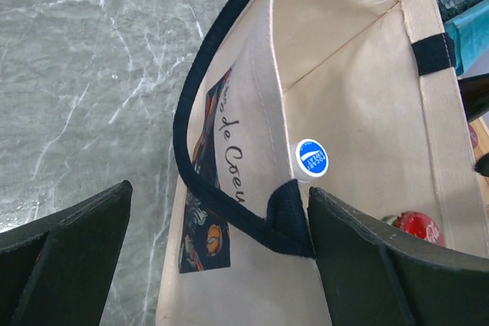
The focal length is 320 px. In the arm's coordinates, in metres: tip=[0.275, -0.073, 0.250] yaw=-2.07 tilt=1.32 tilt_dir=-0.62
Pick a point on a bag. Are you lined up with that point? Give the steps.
Bag: pixel (331, 52)
Where the gripper would land, going straight down: (131, 247)
Error right in the image ≈ 0.187 m
Error up in the image ≈ 0.232 m
Image right, in the arm's axes = (cos(yaw), sin(yaw)) = (cos(-2.07), sin(-2.07)) = (-0.479, -0.878)
Image up, in the arm's axes = (-sin(yaw), cos(yaw)) = (0.878, -0.479)
Move = error right · image right + error up · image up = 0.187 · (-0.479, -0.878) + 0.232 · (0.878, -0.479) = (0.114, -0.275) m
Goal = tip + move = (0.275, -0.073) + (0.114, -0.275) = (0.389, -0.348) m
Distance to move = √(0.114² + (-0.275)²) = 0.298 m
Lined up (within 0.02 m)? 0.298 ≥ 0.02, so no
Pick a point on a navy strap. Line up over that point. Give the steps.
Navy strap: pixel (434, 51)
Where the gripper would land, going straight down: (131, 247)
Error right in the image ≈ 0.202 m
Error up in the image ≈ 0.156 m
Image right, in the arm's axes = (cos(yaw), sin(yaw)) = (cos(-2.07), sin(-2.07)) = (-0.479, -0.878)
Image up, in the arm's axes = (-sin(yaw), cos(yaw)) = (0.878, -0.479)
Move = error right · image right + error up · image up = 0.202 · (-0.479, -0.878) + 0.156 · (0.878, -0.479) = (0.040, -0.252) m
Goal = tip + move = (0.275, -0.073) + (0.040, -0.252) = (0.315, -0.325) m
Distance to move = √(0.040² + (-0.252)²) = 0.255 m
Lined up to begin with (within 0.02 m)? 0.255 ≥ 0.02, so no
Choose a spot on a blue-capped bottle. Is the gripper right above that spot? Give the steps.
Blue-capped bottle: pixel (309, 158)
Where the gripper would land, going straight down: (131, 247)
Error right in the image ≈ 0.084 m
Error up in the image ≈ 0.045 m
Image right, in the arm's axes = (cos(yaw), sin(yaw)) = (cos(-2.07), sin(-2.07)) = (-0.479, -0.878)
Image up, in the arm's axes = (-sin(yaw), cos(yaw)) = (0.878, -0.479)
Move = error right · image right + error up · image up = 0.084 · (-0.479, -0.878) + 0.045 · (0.878, -0.479) = (-0.001, -0.095) m
Goal = tip + move = (0.275, -0.073) + (-0.001, -0.095) = (0.274, -0.168) m
Distance to move = √((-0.001)² + (-0.095)²) = 0.095 m
Lined up (within 0.02 m)? 0.095 ≥ 0.02, so no
